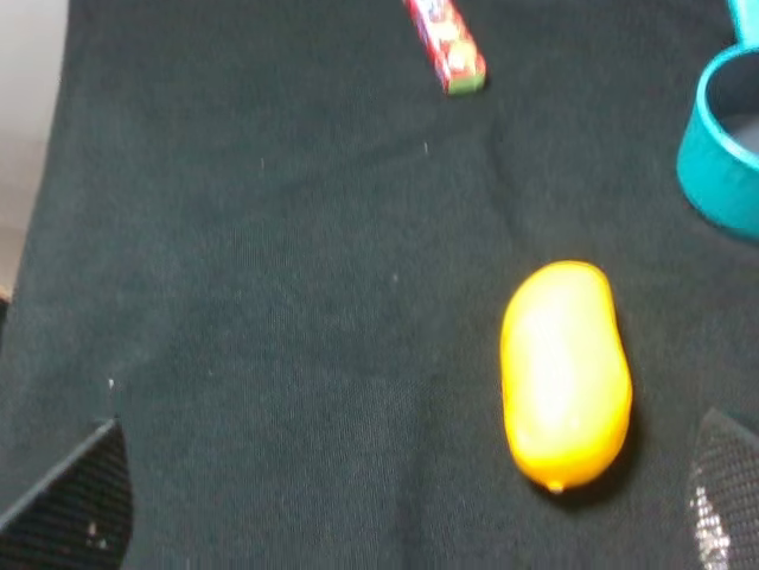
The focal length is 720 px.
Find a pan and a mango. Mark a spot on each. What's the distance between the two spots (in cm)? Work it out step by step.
Pan: pixel (724, 156), depth: about 39.3 cm
Mango: pixel (566, 374), depth: about 33.2 cm
Gap across the image: about 14.9 cm
Depth gap = 39.3 - 33.2 = 6.1 cm
Distance = sqrt(gap across the image^2 + depth gap^2) = sqrt(14.9^2 + 6.1^2) = 16.1 cm
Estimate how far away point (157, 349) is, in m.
0.40
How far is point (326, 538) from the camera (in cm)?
34.6
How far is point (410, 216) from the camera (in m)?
0.44
